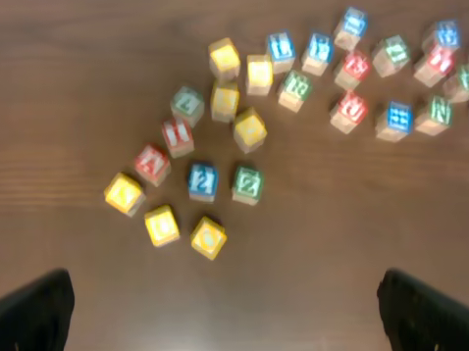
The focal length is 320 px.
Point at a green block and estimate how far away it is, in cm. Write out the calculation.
Location: (248, 183)
Endpoints: (243, 202), (252, 167)
Size in pixels = sqrt((252 - 243)**2 + (202 - 167)**2) = 36 px
True size ~ 4.2 cm
Distance = focal length * true size / size in pixels = 320 * 4.2 / 36 = 37.3 cm
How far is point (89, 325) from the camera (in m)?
0.345
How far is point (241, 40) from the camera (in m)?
0.452
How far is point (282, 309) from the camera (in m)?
0.361
